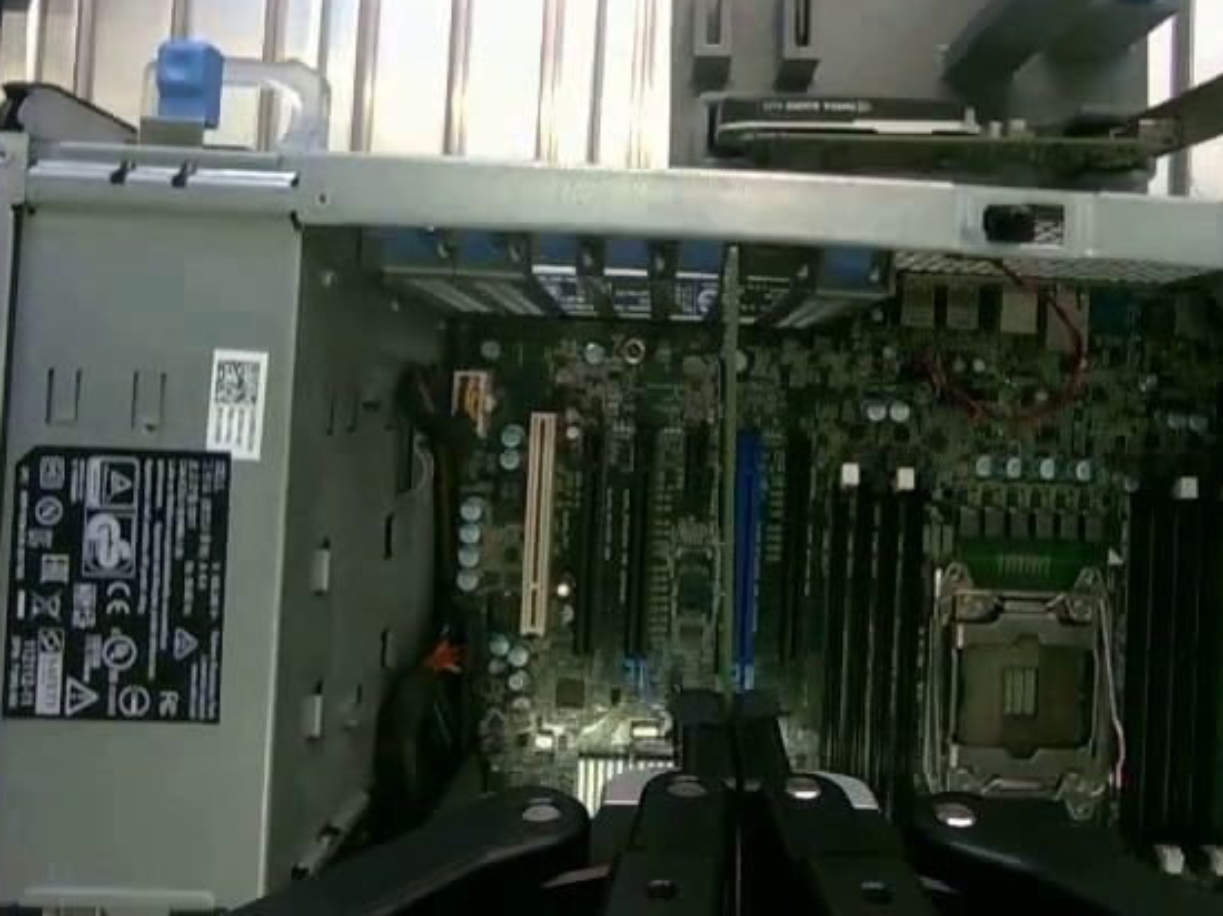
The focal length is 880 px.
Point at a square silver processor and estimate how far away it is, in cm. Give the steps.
Pixel: (1017, 710)
Endpoints: (930, 685), (1108, 693)
Size in the image = sqrt((1108 - 930)**2 + (693 - 685)**2) = 178 px
Physical size ~ 7.3 cm
Distance = focal length * physical size / size in the image = 880 * 7.3 / 178 = 36.1 cm
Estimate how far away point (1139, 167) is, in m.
0.317
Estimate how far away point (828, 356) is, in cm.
35.8
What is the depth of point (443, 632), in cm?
32.3
